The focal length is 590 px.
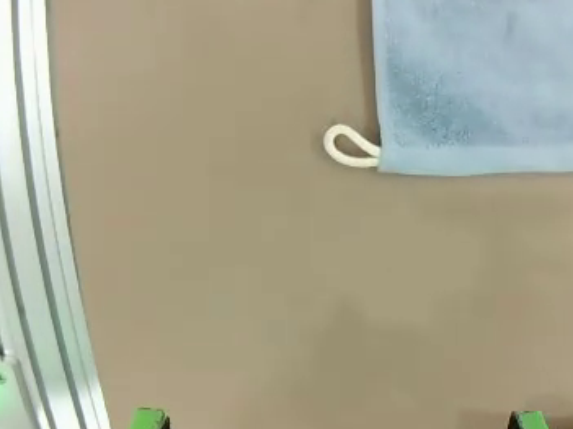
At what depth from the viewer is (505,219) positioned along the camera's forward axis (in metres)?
0.328

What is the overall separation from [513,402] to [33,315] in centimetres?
38.0

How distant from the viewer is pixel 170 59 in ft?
0.991

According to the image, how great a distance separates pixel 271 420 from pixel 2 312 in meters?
0.266

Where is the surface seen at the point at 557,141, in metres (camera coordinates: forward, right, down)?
(0.320, 0.157, -0.045)

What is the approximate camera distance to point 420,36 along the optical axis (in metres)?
0.306

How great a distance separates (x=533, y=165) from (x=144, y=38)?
0.228 m

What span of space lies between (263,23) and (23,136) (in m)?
0.242

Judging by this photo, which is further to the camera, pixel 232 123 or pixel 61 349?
pixel 61 349

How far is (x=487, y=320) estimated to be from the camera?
33.9cm

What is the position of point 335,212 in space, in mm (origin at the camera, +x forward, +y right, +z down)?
(322, 27, -1)

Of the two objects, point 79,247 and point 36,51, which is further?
point 36,51

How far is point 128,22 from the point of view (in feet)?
0.975

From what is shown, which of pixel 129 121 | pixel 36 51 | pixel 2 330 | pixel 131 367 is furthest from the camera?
pixel 2 330

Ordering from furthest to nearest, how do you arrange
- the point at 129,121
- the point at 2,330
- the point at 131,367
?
the point at 2,330 → the point at 131,367 → the point at 129,121

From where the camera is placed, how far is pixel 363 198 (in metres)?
0.322

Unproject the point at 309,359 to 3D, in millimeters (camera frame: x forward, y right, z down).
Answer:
(337, 13, 84)

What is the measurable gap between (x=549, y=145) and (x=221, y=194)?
190 mm

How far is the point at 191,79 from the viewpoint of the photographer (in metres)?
0.305

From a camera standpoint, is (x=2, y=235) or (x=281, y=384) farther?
(x=2, y=235)

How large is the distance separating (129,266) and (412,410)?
7.52 inches

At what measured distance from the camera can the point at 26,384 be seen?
474mm

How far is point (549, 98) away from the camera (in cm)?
31.5
